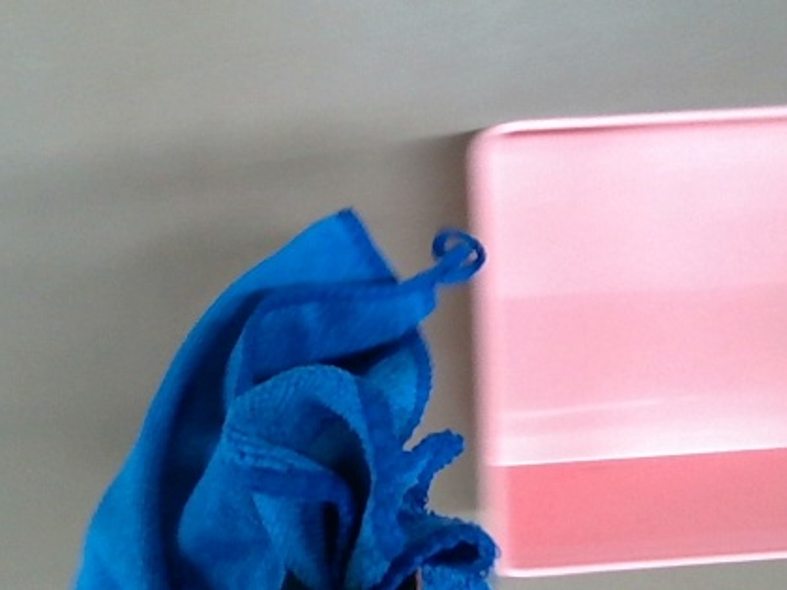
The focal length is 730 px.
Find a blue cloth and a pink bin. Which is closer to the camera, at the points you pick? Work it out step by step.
Blue cloth: at (268, 427), depth ≈ 14.0 cm
Pink bin: at (737, 334), depth ≈ 43.6 cm
Comparison: 14.0 < 43.6
Answer: blue cloth
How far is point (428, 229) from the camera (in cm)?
41.3
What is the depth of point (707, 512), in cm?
42.2
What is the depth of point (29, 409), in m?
0.446
